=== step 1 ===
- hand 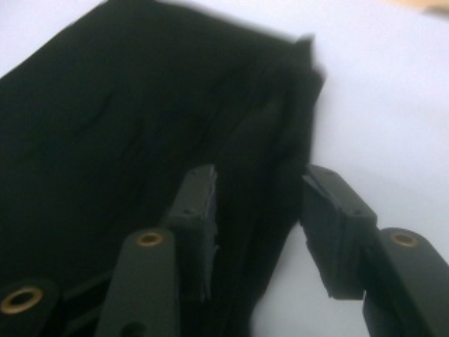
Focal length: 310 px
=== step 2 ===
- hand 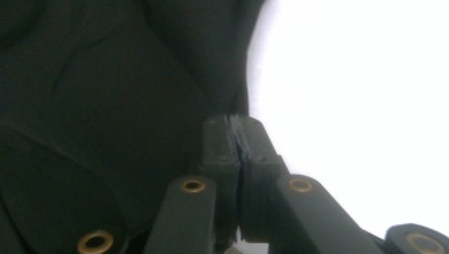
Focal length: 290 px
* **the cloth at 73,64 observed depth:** 0.152 metres.
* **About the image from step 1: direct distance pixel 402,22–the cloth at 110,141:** 0.196 metres.
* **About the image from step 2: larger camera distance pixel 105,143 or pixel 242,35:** Pixel 105,143.
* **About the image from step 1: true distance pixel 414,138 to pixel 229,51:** 0.116 metres.
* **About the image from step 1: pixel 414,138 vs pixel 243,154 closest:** Pixel 243,154.
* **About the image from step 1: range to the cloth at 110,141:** 0.164 metres.
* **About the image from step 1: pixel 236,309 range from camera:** 0.109 metres.
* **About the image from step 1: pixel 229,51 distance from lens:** 0.186 metres.
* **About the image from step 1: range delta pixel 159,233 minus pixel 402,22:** -0.122 metres.
